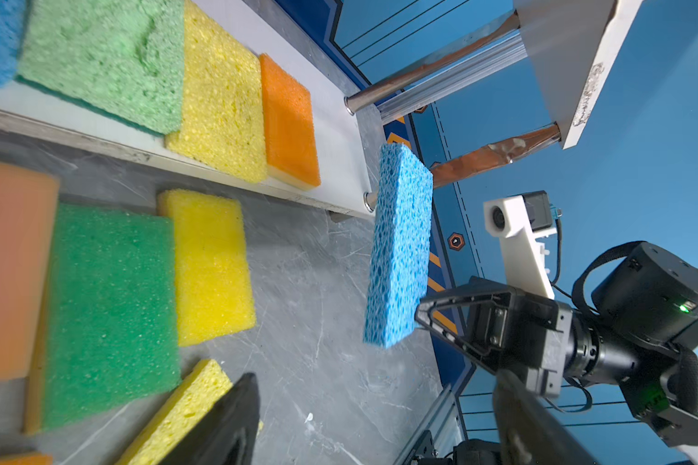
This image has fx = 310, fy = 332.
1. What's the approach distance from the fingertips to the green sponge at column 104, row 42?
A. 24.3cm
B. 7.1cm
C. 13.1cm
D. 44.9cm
C
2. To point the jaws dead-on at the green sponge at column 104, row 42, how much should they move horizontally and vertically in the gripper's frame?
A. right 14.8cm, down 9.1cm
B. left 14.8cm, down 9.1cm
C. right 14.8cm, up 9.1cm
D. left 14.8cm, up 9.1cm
D
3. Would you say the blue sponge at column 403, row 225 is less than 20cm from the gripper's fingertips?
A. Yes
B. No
A
